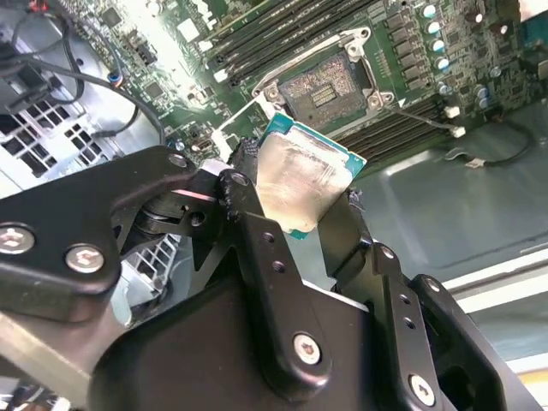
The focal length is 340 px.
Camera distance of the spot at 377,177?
About 31.9 cm

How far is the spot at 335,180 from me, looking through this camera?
About 14.6 cm

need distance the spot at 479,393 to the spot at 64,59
About 32.6 cm

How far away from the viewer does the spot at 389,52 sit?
About 26.1 cm

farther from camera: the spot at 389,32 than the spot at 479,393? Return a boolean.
True

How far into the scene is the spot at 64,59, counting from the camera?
About 26.6 cm

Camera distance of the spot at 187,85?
About 28.0 cm

